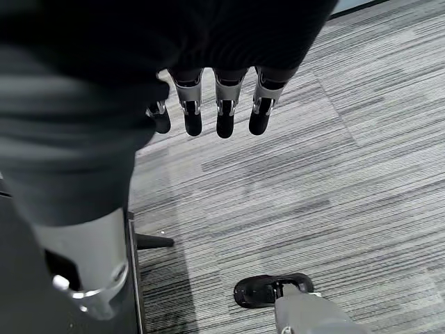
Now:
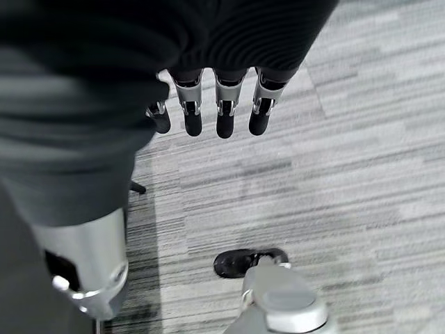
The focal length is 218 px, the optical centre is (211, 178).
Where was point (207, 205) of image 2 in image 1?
[243, 255]
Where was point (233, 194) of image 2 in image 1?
[270, 240]
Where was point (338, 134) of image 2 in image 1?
[375, 164]
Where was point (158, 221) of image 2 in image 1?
[191, 277]
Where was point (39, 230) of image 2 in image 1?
on the gripper
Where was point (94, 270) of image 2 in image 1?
on the gripper
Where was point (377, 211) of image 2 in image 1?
[435, 247]
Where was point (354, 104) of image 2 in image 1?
[387, 129]
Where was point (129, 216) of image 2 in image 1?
[159, 273]
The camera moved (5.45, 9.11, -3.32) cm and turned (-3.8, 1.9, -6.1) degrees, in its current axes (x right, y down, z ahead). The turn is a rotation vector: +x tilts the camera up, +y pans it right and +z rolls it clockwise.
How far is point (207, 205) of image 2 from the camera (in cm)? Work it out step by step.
Match in image 1: (243, 255)
Lens distortion: small
Without the rotation = (243, 255) rotated by (3.8, -1.9, 6.1) degrees = (228, 241)
Disparity in y = 241 − 205 = 36 px
Pixels from centre = 241 − 178 = 63 px
Depth = (focal length × move down − pixels from centre × move ahead) ÷ disparity = (218 × 9.11 − 63 × (-3.32)) ÷ 36 = (1985.98 − (-209.16)) ÷ 36 = 2195.14 ÷ 36 = 61.0 cm
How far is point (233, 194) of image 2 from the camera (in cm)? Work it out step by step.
Match in image 1: (270, 240)
Lens distortion: small
Without the rotation = (270, 240) rotated by (3.8, -1.9, 6.1) degrees = (255, 230)
Disparity in y = 230 − 194 = 36 px
Pixels from centre = 230 − 178 = 52 px
Depth = (focal length × move down − pixels from centre × move ahead) ÷ disparity = (218 × 9.11 − 52 × (-3.32)) ÷ 36 = (1985.98 − (-172.64)) ÷ 36 = 2158.62 ÷ 36 = 60.0 cm
